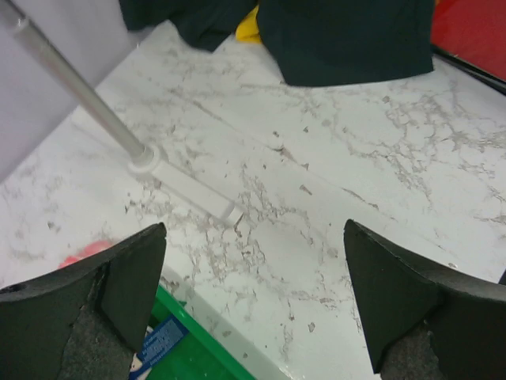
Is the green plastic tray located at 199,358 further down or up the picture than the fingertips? down
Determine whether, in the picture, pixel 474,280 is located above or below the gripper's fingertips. below
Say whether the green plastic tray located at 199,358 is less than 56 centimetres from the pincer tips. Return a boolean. true
